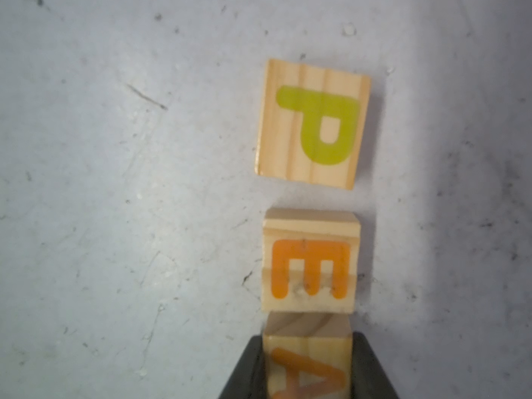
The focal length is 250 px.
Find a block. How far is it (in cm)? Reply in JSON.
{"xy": [314, 99], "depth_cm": 7.0}
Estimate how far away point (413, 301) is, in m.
0.10
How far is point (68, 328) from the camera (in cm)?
9.6
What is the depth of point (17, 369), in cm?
9.8
